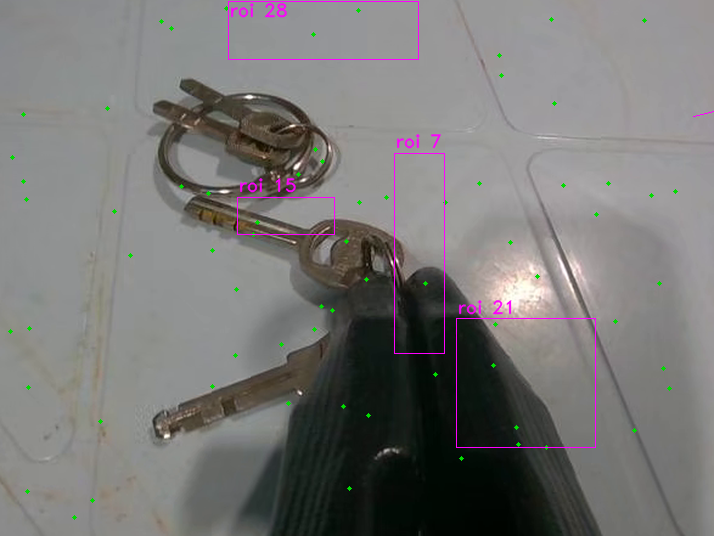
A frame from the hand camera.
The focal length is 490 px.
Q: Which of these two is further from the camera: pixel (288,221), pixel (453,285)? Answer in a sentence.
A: Measured from the camera, the farther of pixel (288,221) and pixel (453,285) is pixel (288,221).
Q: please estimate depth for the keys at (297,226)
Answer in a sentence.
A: Along the camera's viewing axis, the keys at (297,226) are 0.120 m out.
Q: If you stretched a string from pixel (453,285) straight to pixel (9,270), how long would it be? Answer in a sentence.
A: Going straight from pixel (453,285) to pixel (9,270) covers 0.097 m.
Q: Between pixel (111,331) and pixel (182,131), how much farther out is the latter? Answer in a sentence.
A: Along the depth axis, pixel (182,131) lies beyond pixel (111,331) by 0.031 m.
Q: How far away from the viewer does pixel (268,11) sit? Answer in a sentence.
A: Pixel (268,11) appears at a camera distance of 0.163 m.
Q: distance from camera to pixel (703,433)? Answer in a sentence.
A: Judging by eye, pixel (703,433) is 0.101 m from the camera.
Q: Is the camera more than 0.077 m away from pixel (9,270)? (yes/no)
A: Yes.
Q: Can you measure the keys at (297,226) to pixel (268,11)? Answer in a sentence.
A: The distance of the keys at (297,226) from pixel (268,11) is about 0.088 m.
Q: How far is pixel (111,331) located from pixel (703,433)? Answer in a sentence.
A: The vector from pixel (111,331) to pixel (703,433) has a length of 0.126 m.
